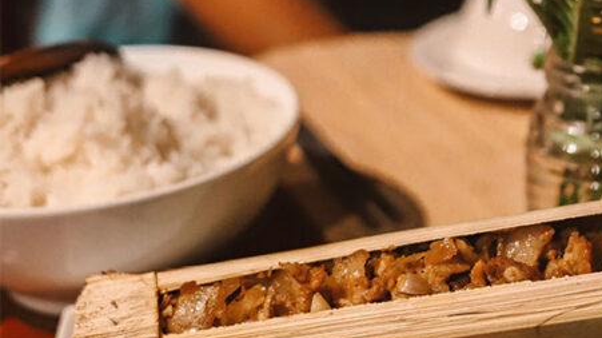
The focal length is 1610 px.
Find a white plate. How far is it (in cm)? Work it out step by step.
Position in the image: (469, 74)
Opposite edges: (411, 39), (535, 98)
Apparent size = sqrt((535 - 411)^2 + (98 - 39)^2) = 137 px
Physical size: about 8.5 cm
Depth = focal length * physical size / apparent size = 1610 * 8.5 / 137 = 99.9 cm
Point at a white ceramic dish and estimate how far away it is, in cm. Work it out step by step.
Position in the image: (486, 47)
Opposite edges: (411, 44), (546, 48)
Apparent size = sqrt((546 - 411)^2 + (48 - 44)^2) = 135 px
Physical size: about 8.2 cm
Depth = focal length * physical size / apparent size = 1610 * 8.2 / 135 = 97.8 cm
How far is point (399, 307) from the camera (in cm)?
65.7
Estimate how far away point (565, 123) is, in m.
0.766
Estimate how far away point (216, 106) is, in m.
0.831
